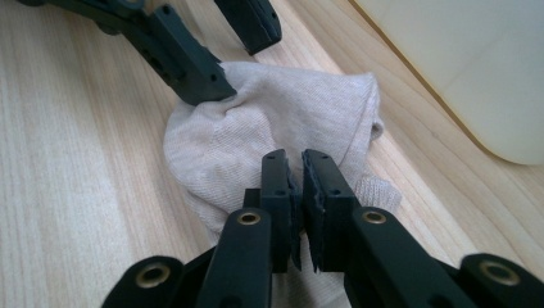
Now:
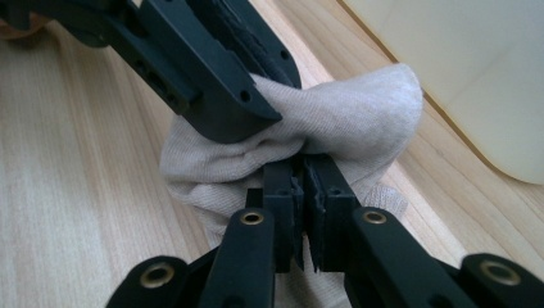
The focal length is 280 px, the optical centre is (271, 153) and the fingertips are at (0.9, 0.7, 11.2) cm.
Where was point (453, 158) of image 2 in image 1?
[447, 140]
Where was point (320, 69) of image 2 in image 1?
[322, 55]
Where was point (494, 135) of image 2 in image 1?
[486, 118]
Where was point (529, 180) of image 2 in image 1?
[518, 161]
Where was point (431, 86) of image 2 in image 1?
[429, 74]
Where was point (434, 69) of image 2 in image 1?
[431, 57]
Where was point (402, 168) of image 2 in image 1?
[399, 148]
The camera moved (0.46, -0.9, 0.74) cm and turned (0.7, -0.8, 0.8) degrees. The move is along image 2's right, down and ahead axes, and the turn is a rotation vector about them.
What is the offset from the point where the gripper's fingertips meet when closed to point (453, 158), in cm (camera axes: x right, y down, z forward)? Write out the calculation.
Match in image 1: (447, 140)
Lens distortion: small
With the camera's turn undone = (447, 140) rotated by (-0.7, 0.8, -0.8) degrees = (452, 141)
Shift in y = 141 - 158 = -17 px
Pixels from centre = 141 - 153 = -12 px
Depth = (focal length * move down - pixels from centre * move ahead) / shift = (280 * (-0.9) - (-12) * 0.74) / (-17) = (-252 - (-8.88)) / (-17) = -243.12 / (-17) = 14.3 cm
Right of the camera = (x - centre x) * depth / focal length = (453 - 271) * 14.3 / 280 = 9.3 cm
Down from the camera = (y - centre y) * depth / focal length = (158 - 153) * 14.3 / 280 = 0.3 cm
Offset = (right, down, depth) - fingertips = (9.3, 0.3, 14.3) - (0.9, 0.7, 11.2) = (8.4, -0.4, 3.1) cm
If I closed now, would that point be between the fingertips? no
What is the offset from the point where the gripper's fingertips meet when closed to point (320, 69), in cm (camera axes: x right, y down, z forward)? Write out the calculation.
Match in image 1: (322, 55)
Lens distortion: small
With the camera's turn undone = (322, 55) rotated by (-0.7, 0.8, -0.8) degrees = (324, 58)
Shift in y = 58 - 69 = -11 px
Pixels from centre = 58 - 153 = -95 px
Depth = (focal length * move down - pixels from centre * move ahead) / shift = (280 * (-0.9) - (-95) * 0.74) / (-11) = (-252 - (-70.3)) / (-11) = -181.7 / (-11) = 16.5 cm
Right of the camera = (x - centre x) * depth / focal length = (320 - 271) * 16.5 / 280 = 2.9 cm
Down from the camera = (y - centre y) * depth / focal length = (69 - 153) * 16.5 / 280 = -5.0 cm
Offset = (right, down, depth) - fingertips = (2.9, -5.0, 16.5) - (0.9, 0.7, 11.2) = (2.0, -5.7, 5.3) cm
If I closed now, would that point be between the fingertips? no
